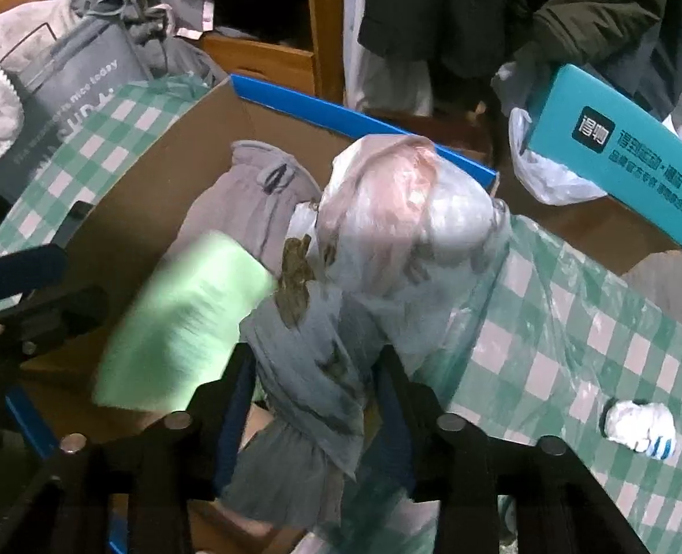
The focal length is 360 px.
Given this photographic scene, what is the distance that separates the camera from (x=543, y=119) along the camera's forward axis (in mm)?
373

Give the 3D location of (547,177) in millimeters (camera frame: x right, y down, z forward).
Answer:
(279, -130, 406)

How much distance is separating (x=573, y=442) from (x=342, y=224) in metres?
0.291

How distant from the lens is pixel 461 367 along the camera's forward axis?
0.252 m

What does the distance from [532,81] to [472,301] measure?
389mm

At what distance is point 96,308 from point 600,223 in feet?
2.018

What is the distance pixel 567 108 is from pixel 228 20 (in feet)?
2.736

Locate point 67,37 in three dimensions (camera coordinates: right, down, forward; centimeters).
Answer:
(-38.9, -34.9, 31.1)

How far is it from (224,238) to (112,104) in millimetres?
353

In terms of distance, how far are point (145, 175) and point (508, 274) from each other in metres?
0.299

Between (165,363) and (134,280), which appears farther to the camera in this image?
(134,280)

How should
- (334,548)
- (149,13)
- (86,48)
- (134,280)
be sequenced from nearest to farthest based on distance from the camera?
(334,548)
(134,280)
(86,48)
(149,13)

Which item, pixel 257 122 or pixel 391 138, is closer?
pixel 391 138

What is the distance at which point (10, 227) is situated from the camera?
32.3 cm

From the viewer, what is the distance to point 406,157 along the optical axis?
0.107m

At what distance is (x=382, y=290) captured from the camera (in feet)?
0.334

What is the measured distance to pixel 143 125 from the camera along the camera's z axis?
38.2 centimetres

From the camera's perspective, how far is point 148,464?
0.060 meters

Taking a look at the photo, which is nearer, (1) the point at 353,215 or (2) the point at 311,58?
(1) the point at 353,215

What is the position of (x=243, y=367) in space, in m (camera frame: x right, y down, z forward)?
(-0.028, 0.027, 0.100)

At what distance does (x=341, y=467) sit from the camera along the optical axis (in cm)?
10.0

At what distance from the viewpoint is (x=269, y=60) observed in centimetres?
70.5

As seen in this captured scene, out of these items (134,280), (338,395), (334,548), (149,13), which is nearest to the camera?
(338,395)
